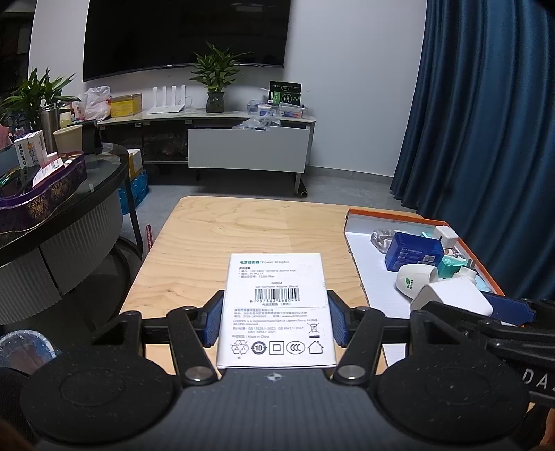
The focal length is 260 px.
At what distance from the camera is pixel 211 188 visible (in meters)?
1.48

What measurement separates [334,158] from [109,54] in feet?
5.74

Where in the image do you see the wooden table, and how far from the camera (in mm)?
(215,236), 429 mm

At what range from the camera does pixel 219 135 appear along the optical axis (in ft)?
3.79

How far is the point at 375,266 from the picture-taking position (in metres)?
0.40

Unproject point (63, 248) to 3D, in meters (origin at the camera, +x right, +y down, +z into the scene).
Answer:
(-0.443, 0.022, 0.405)

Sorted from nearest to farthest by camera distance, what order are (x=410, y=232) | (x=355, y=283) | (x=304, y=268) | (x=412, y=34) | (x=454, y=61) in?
(x=304, y=268), (x=355, y=283), (x=410, y=232), (x=454, y=61), (x=412, y=34)

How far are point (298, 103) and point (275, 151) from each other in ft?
1.48

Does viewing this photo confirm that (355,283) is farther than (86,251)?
No

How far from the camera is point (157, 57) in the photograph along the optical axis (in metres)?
1.19

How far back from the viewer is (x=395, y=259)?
37.7 cm

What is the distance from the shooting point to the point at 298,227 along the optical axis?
0.48 m

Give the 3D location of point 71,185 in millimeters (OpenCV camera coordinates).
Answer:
(-394, -101, 376)

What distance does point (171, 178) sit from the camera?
153.7 cm

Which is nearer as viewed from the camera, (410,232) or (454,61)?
(410,232)

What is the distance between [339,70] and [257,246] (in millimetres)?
1506

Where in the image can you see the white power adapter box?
(276,308)

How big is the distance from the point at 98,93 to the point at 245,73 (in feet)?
3.06

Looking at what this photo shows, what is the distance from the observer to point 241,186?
151.9 cm
